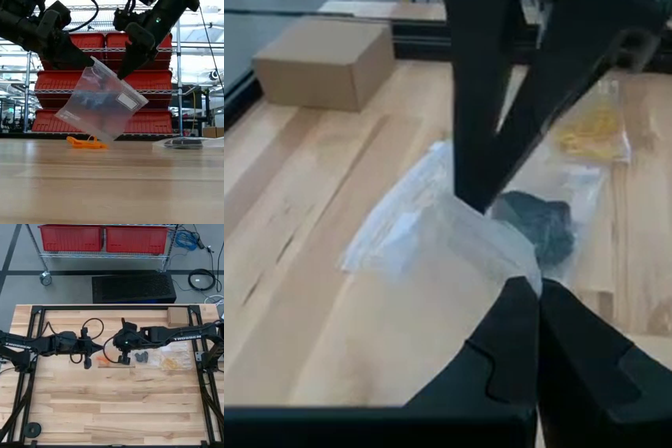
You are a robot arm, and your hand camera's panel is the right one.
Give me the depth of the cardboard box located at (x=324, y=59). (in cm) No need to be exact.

48 cm.

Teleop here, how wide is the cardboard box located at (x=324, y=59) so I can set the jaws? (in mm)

Close to 138 mm.

